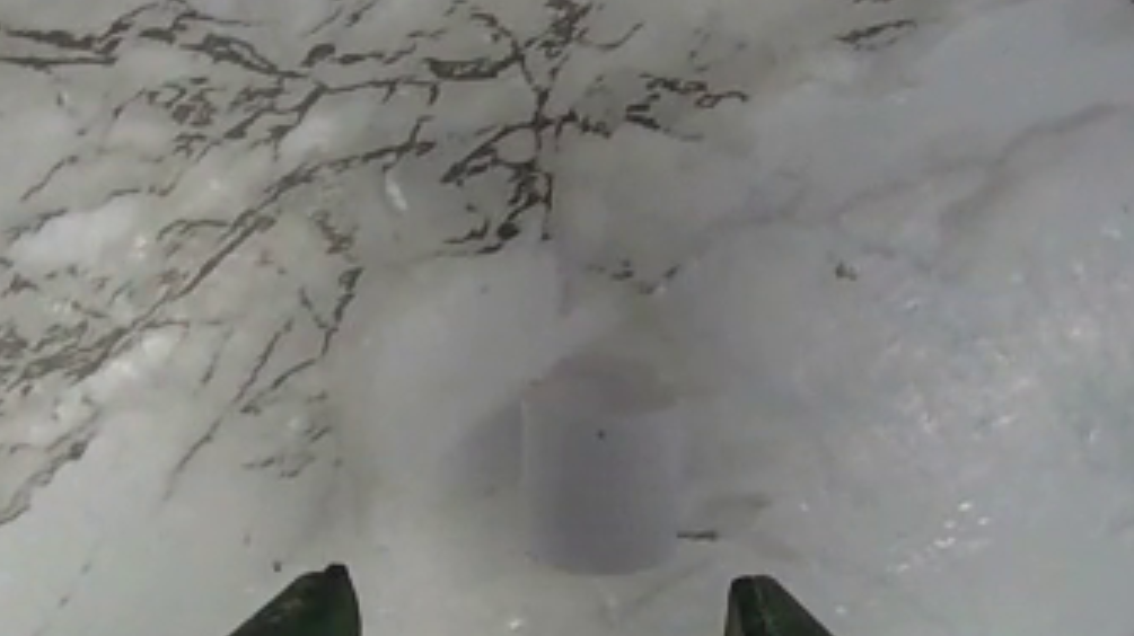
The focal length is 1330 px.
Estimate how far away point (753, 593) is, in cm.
14.1
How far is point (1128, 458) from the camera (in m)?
0.177
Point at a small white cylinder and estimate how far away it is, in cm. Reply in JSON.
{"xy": [597, 421], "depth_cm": 17.8}
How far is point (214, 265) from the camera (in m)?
0.174
